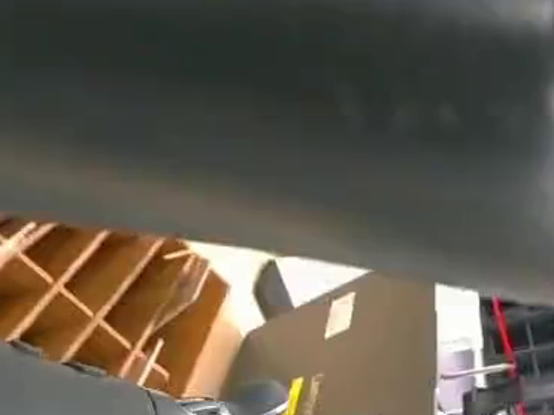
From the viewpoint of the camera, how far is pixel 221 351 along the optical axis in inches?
27.39

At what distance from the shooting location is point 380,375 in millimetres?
507

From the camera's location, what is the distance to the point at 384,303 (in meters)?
0.599

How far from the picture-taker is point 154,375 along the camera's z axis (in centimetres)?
35.7

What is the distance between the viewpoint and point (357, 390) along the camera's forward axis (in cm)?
51.1

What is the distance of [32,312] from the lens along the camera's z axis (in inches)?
13.58

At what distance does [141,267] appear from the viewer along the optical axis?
1.336ft

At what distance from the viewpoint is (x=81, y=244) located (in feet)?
1.248

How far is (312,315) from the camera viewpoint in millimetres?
676
